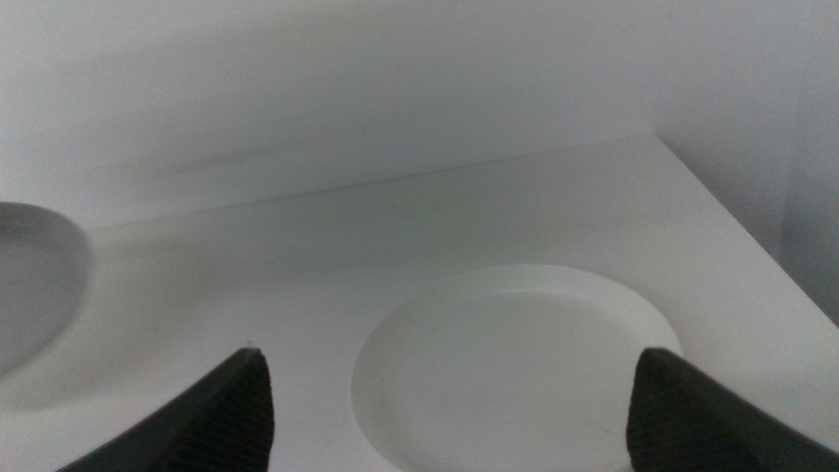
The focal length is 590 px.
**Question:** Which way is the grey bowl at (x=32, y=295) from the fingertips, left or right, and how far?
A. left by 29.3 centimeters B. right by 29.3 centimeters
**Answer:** A

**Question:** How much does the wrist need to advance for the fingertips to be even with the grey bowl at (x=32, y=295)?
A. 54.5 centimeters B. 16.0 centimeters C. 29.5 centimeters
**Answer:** C

